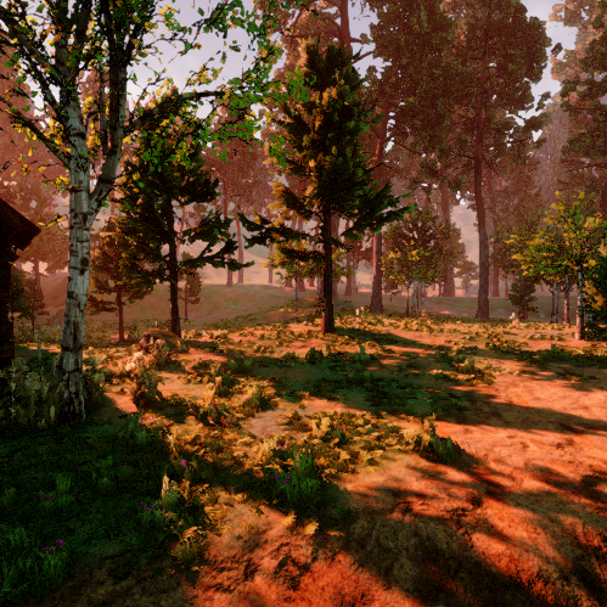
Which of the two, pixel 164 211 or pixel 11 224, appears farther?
pixel 164 211

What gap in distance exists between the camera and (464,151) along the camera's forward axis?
114ft

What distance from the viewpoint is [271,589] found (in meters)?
3.22

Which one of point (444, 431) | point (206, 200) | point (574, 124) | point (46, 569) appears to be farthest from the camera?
point (574, 124)

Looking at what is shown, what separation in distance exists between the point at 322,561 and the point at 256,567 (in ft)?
2.01

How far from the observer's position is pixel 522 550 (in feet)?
12.7

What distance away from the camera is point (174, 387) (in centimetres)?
899

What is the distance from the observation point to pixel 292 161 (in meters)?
16.6

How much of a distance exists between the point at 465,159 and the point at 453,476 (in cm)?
5973

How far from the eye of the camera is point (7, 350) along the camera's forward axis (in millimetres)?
7337

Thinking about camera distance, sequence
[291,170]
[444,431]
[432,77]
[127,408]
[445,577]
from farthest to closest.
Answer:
[432,77], [291,170], [127,408], [444,431], [445,577]

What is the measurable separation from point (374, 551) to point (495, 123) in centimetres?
3743

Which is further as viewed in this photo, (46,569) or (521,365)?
(521,365)

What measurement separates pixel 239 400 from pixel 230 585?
197 inches

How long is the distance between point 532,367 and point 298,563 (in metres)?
9.97

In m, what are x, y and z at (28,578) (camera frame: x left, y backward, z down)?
(2.16, -2.93, 2.15)

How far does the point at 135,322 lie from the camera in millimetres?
19326

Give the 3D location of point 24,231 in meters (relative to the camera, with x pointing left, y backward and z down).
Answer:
(5.52, -7.31, -1.42)

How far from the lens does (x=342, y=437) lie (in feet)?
20.6

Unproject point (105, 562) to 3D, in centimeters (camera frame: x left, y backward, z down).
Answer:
(170, -324, 221)

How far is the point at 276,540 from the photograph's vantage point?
12.1 feet

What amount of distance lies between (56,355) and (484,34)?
131 ft

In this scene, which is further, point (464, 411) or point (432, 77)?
point (432, 77)
